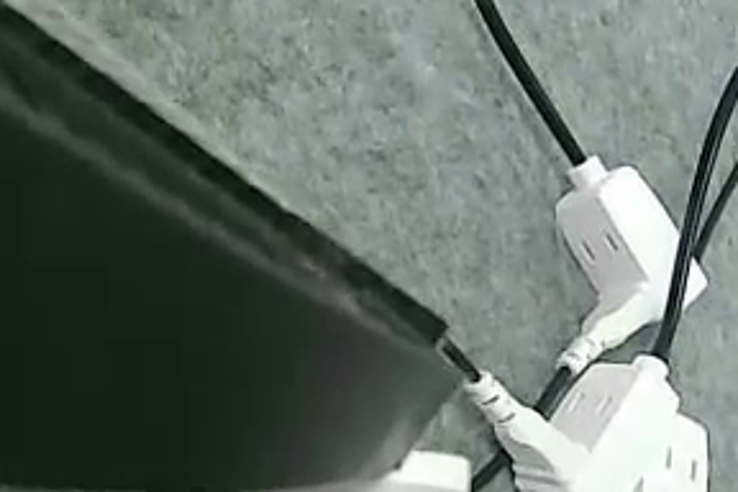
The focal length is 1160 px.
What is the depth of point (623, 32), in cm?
45.9
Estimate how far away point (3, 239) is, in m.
0.064
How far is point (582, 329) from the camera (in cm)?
38.2
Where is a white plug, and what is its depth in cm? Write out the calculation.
Location: (616, 226)
Opposite edges: (616, 169), (619, 344)
Size in pixels = √((619 − 616)² + (344 − 169)²) = 175 px
Physical size ≈ 5.8 cm
Depth = focal length × physical size / size in pixels = 1160 × 5.8 / 175 = 38.4 cm
